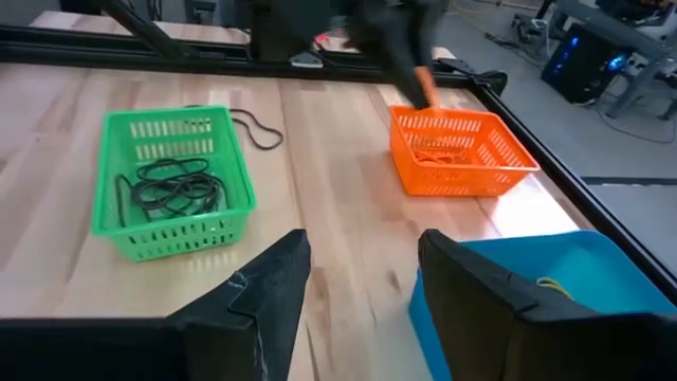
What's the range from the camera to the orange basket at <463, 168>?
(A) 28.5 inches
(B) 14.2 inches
B
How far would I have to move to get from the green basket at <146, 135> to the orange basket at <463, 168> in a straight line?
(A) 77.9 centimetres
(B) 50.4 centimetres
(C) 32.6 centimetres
C
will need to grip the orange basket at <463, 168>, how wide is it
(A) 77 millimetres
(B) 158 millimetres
B
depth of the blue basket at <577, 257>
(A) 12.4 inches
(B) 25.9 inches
A
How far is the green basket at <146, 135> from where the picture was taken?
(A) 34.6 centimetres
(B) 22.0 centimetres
A
